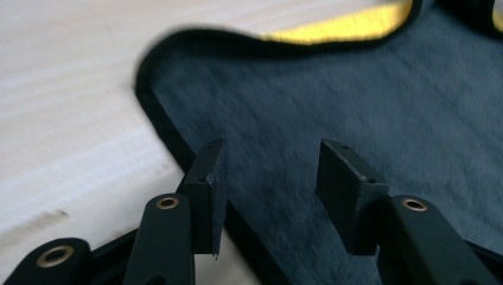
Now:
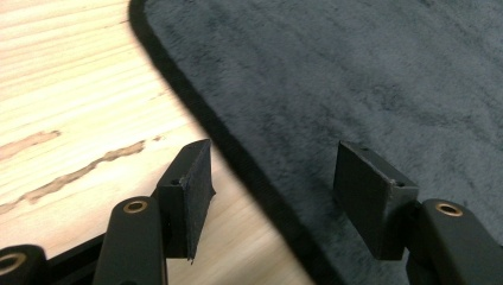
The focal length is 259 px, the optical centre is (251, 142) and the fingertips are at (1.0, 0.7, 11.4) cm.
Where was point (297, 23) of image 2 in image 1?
[293, 88]
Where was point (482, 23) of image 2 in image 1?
[456, 85]
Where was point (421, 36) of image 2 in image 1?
[405, 99]
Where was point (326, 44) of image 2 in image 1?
[321, 110]
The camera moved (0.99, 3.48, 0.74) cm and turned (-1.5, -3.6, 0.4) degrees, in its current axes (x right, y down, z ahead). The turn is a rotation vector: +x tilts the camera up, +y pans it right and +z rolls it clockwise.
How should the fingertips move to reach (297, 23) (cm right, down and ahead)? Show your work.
Match in image 1: (293, 88)
Lens distortion: small
Corrected for the turn = (293, 88) rotated by (1.5, 3.6, -0.4) degrees = (310, 80)
Disparity in y = 80 - 23 = 57 px
Pixels from centre = 80 - 142 = -62 px
Depth = (focal length · move down - pixels from centre · move ahead) / disparity = (259 · 3.48 - (-62) · 0.74) / 57 = (901.32 - (-45.88)) / 57 = 947.2 / 57 = 16.6 cm
Right of the camera = (x - centre x) · depth / focal length = (297 - 251) · 16.6 / 259 = 2.9 cm
Down from the camera = (y - centre y) · depth / focal length = (23 - 142) · 16.6 / 259 = -7.6 cm
Offset = (right, down, depth) - fingertips = (2.9, -7.6, 16.6) - (1.0, 0.7, 11.4) = (1.9, -8.3, 5.2) cm
Would the fingertips close on that exact spot? no
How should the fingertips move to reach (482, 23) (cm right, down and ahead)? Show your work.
Match in image 1: (456, 85)
Lens distortion: small
Corrected for the turn = (456, 85) rotated by (1.5, 3.6, -0.4) degrees = (485, 73)
Disparity in y = 73 - 23 = 50 px
Pixels from centre = 73 - 142 = -69 px
Depth = (focal length · move down - pixels from centre · move ahead) / disparity = (259 · 3.48 - (-69) · 0.74) / 50 = (901.32 - (-51.06)) / 50 = 952.38 / 50 = 19.0 cm
Right of the camera ≈ 17.1 cm
Down from the camera ≈ -8.9 cm
Offset = (right, down, depth) - fingertips = (17.1, -8.9, 19.0) - (1.0, 0.7, 11.4) = (16.1, -9.6, 7.6) cm
Would the fingertips close on that exact spot? no
